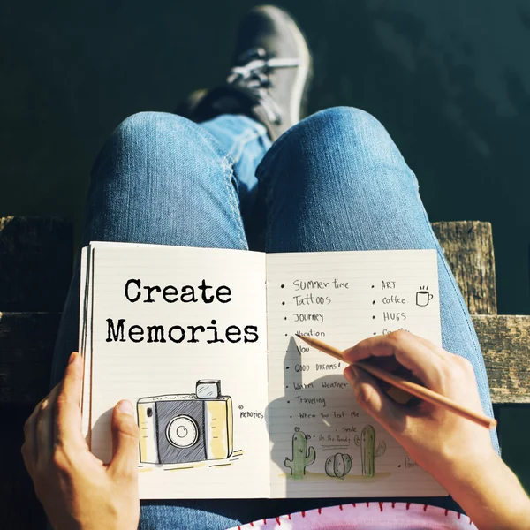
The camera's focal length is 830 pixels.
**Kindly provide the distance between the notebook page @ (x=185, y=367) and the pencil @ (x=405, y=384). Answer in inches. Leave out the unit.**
7.1

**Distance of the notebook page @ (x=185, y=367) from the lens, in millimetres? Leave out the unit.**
689

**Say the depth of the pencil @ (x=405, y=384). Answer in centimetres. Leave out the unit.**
64.1

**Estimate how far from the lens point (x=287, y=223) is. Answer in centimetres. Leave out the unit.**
75.8

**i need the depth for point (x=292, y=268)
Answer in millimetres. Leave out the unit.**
708

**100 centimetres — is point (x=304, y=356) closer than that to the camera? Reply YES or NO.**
YES

